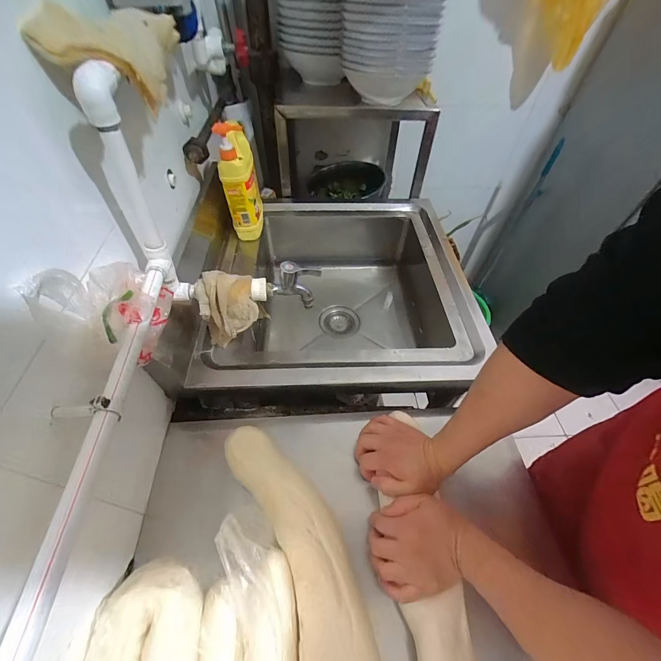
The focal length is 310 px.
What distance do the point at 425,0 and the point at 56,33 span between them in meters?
0.58

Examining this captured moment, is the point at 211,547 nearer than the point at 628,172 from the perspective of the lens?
Yes

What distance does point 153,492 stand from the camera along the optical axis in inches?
19.33

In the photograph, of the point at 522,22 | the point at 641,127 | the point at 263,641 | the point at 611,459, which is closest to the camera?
the point at 263,641

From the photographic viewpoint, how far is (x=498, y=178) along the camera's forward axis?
1379 mm

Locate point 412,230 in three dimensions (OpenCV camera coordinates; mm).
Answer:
(239, -293, 908)

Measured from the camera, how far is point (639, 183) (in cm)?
130.4

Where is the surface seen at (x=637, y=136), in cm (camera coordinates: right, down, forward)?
(119.4, -75.3, 121.2)

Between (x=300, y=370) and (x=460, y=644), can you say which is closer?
(x=460, y=644)

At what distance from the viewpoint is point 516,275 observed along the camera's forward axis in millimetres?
1598

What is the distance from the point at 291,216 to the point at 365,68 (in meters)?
0.36

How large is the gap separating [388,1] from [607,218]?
4.719 ft

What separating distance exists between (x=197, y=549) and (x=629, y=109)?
190.0cm

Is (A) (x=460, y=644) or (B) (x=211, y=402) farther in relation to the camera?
(B) (x=211, y=402)

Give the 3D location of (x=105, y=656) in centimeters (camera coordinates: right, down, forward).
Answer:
(-23.0, 33.4, 31.9)

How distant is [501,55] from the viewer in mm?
1063

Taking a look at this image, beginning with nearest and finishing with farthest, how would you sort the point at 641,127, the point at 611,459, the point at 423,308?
1. the point at 611,459
2. the point at 423,308
3. the point at 641,127

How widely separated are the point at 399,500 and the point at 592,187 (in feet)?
5.35

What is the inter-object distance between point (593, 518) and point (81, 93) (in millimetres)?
754

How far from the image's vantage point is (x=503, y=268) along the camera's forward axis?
5.205 ft

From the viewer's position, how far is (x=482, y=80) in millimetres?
1103

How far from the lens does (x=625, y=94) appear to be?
3.682 feet

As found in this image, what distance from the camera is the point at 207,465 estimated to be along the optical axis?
0.55 m
